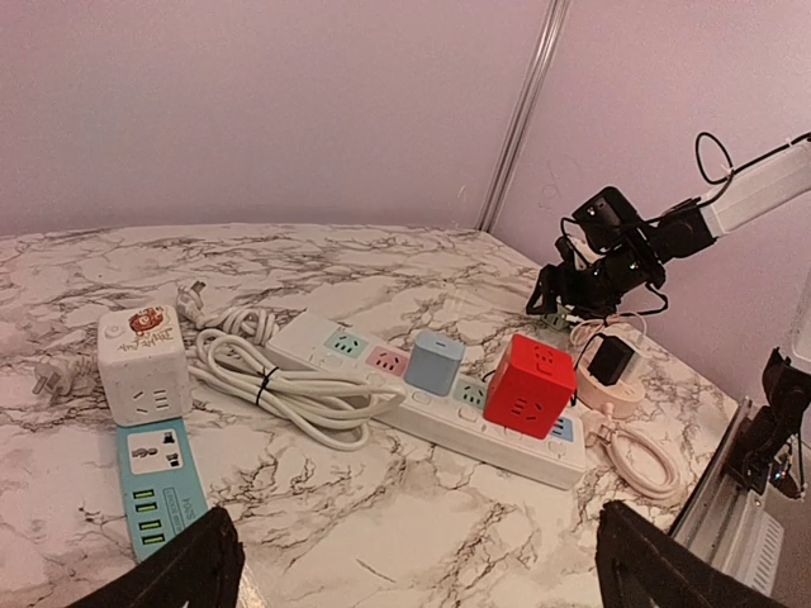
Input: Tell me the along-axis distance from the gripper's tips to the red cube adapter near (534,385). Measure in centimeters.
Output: Approx. 21.1 centimeters.
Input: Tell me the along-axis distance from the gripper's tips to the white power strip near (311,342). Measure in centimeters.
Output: Approx. 27.2 centimeters.
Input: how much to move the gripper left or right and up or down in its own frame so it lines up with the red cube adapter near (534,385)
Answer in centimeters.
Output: Go 9.4 centimeters to the right and 10.1 centimeters down.
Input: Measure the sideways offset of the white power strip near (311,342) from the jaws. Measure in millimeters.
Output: Around 94 millimeters to the left.
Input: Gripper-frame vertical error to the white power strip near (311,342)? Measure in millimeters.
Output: The gripper should go 96 millimeters down.
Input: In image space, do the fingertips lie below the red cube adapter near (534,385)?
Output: Yes.
